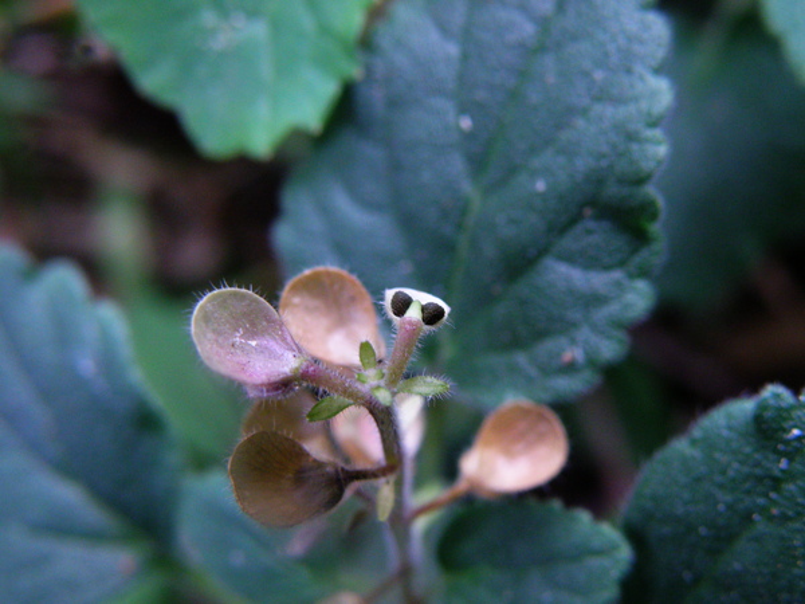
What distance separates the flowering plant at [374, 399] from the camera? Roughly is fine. 73 millimeters.
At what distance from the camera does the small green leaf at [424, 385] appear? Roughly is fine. 73 millimeters.
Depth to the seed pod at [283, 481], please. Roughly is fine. 75 millimeters.
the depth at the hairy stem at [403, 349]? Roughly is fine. 72 millimeters.
